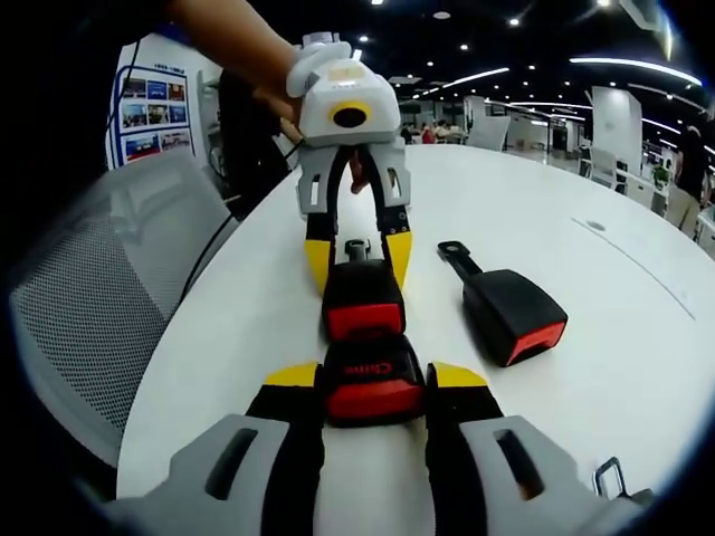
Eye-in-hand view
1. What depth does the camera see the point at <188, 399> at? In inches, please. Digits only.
4.3
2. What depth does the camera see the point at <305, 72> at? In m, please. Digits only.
0.128
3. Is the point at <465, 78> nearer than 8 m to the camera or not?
Yes
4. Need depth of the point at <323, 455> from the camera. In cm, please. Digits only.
8.3
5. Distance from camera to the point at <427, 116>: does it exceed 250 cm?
Yes
